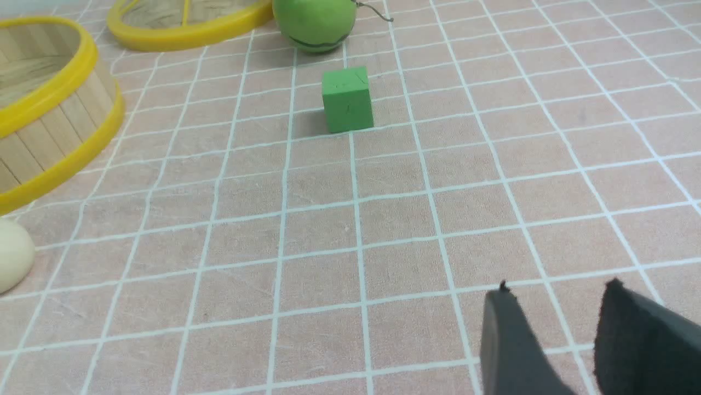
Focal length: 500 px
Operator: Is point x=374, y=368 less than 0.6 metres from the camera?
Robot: Yep
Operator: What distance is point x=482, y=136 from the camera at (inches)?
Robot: ~14 inches
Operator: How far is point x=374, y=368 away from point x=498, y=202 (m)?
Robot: ~0.13 metres
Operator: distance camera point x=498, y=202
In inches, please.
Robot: ~12 inches
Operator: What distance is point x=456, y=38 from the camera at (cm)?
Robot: ~46 centimetres
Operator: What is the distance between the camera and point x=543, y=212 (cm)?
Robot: ~29 centimetres
